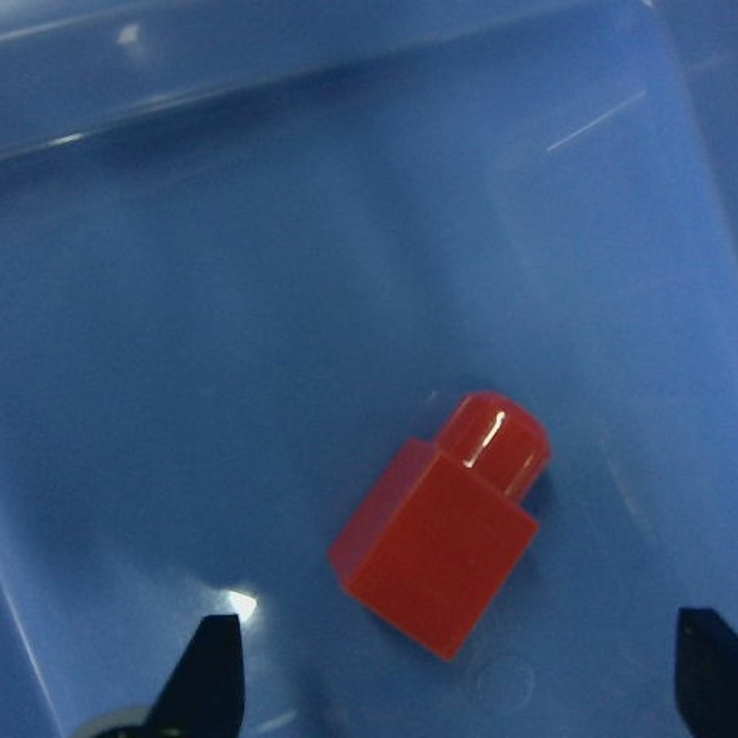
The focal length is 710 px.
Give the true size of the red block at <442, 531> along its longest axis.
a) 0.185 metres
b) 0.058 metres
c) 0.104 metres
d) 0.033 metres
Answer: b) 0.058 metres
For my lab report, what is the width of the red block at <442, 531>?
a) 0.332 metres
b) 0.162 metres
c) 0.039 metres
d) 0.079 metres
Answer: c) 0.039 metres
